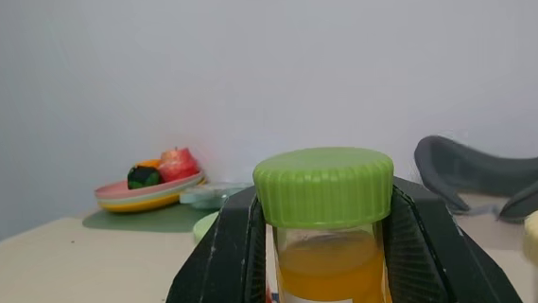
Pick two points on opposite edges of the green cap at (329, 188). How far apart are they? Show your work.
True size ≈ 2.9 cm
Edges: (256, 188), (391, 188)
Apparent size = 391 - 256 = 135 px
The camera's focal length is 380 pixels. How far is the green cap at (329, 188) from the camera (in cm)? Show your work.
Depth = focal length * true size / apparent size = 380 * 2.9 / 135 = 8.2 cm
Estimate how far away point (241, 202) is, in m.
0.085
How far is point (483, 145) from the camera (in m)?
0.507
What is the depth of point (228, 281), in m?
0.061
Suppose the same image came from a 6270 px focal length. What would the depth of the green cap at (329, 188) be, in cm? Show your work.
Depth = focal length * true size / apparent size = 6270 * 2.9 / 135 = 134.7 cm
